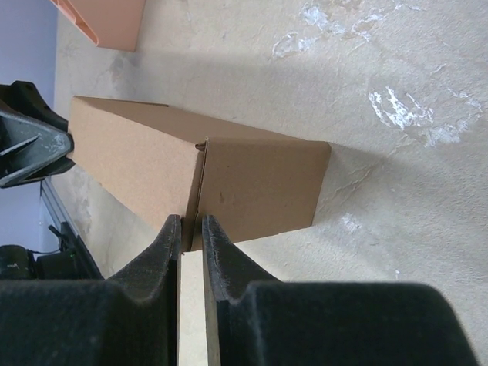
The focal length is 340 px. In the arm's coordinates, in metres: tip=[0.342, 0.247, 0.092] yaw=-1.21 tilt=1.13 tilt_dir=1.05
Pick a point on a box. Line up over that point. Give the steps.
Box: at (190, 165)
Going straight down, the gripper lands at: (261, 209)
Offset right in the image ≈ 0.006 m, after correcting for the viewing angle (in raw pixels, the point is left of the landing spot)
Offset up in the image ≈ 0.024 m
Image right, in the arm's axes = (cos(yaw), sin(yaw)) = (cos(-1.21), sin(-1.21)) = (0.353, -0.936)
Image up, in the arm's axes = (-sin(yaw), cos(yaw)) = (0.936, 0.353)
Move = offset right × image right + offset up × image up = 0.006 × (0.353, -0.936) + 0.024 × (0.936, 0.353) = (0.025, 0.003) m
Target = tip + move = (0.342, 0.247) + (0.025, 0.003) = (0.367, 0.250) m
Distance to move = √(0.025² + 0.003²) = 0.025 m
Lined up before the move (within 0.02 m)? 0.025 ≥ 0.02, so no
